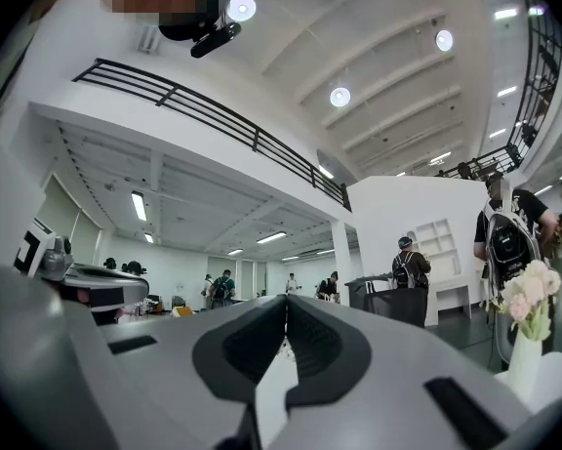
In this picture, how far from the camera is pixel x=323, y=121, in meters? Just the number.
4.78
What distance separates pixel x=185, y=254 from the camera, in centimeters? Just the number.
587
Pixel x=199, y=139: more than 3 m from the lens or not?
no
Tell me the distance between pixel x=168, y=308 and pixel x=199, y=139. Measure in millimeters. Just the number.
6770
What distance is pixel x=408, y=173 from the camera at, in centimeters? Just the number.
615
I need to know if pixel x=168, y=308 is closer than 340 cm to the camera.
no
